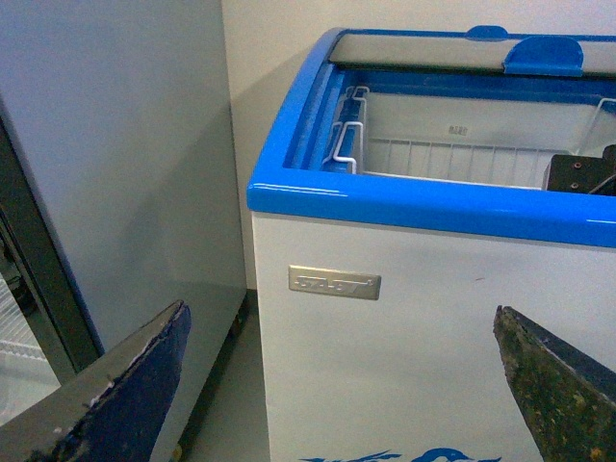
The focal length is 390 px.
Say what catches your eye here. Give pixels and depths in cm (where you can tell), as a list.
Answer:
- fridge (403, 356): 33.4 cm
- tall grey cabinet (106, 164)

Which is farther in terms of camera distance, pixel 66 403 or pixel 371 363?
pixel 371 363

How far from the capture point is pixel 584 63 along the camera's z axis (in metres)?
0.45

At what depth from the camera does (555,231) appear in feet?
0.82

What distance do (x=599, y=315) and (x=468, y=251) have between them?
113mm

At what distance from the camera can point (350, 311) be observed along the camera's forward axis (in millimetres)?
318

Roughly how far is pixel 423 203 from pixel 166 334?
205mm

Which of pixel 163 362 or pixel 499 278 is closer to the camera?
pixel 163 362

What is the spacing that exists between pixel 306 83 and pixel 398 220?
215 mm

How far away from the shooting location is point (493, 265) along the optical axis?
0.27m

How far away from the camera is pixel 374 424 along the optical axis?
0.39 m

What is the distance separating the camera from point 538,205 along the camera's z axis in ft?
0.82

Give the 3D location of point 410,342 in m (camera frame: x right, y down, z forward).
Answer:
(0.087, 0.089, 0.324)

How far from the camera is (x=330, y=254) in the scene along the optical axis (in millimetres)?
293

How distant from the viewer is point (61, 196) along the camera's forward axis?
1.341 ft

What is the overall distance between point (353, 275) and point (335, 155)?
11.9cm

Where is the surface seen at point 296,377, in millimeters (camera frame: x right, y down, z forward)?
(-10, 137, 373)

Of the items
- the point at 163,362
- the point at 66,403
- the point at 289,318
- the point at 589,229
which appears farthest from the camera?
the point at 289,318
